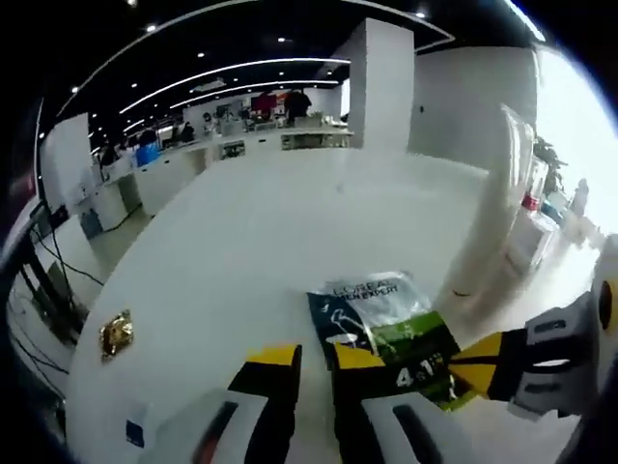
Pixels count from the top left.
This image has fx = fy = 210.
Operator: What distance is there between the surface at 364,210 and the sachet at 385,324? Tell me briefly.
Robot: Approximately 8.9 inches.
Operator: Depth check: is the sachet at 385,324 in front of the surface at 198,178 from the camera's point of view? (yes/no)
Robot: Yes
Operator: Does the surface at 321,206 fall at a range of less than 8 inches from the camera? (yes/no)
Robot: No
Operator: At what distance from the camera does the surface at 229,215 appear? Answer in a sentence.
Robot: The surface at 229,215 sits about 13.4 inches away.
